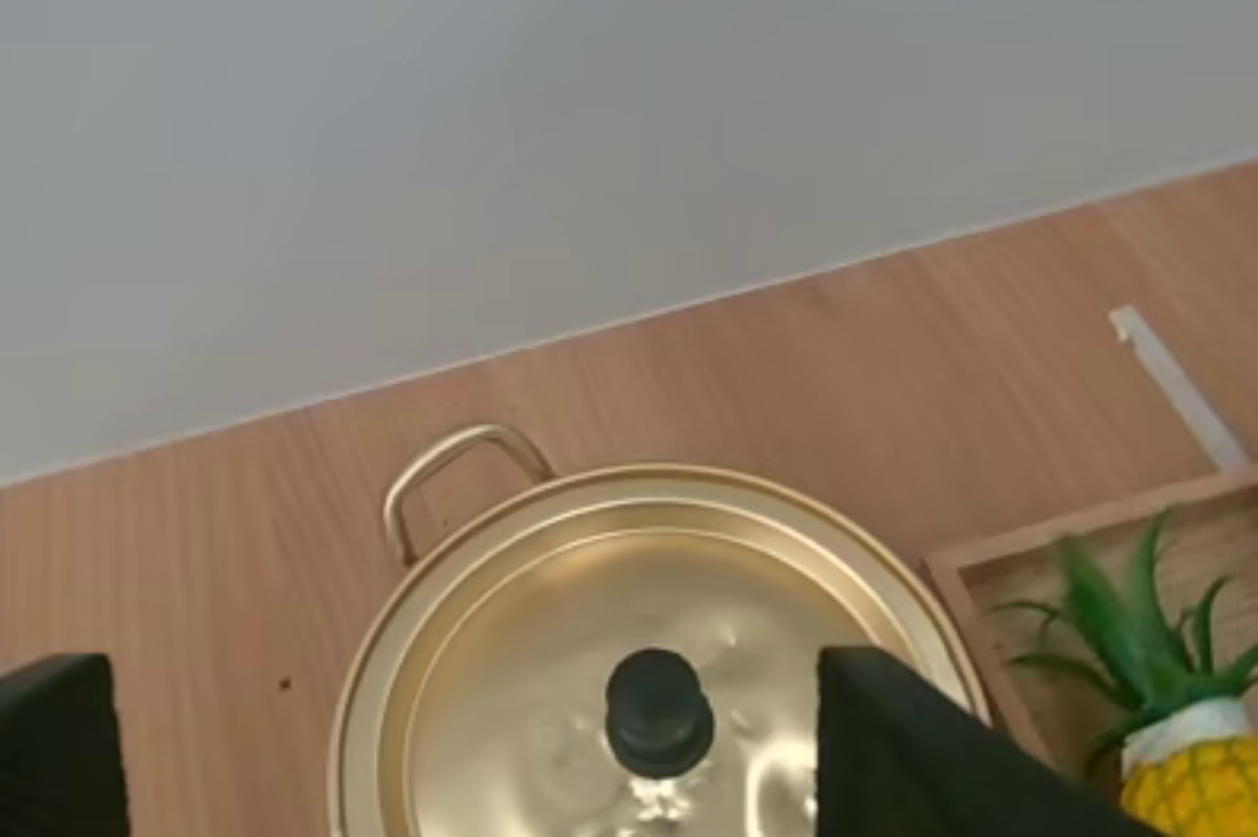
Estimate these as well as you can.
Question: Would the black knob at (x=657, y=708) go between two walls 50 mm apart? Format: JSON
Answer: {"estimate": true}

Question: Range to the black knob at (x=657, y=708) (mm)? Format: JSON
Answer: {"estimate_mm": 297}

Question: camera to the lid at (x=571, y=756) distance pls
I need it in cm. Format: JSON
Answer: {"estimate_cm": 31.6}

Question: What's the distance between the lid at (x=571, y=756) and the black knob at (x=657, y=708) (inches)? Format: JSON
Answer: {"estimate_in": 1.3}

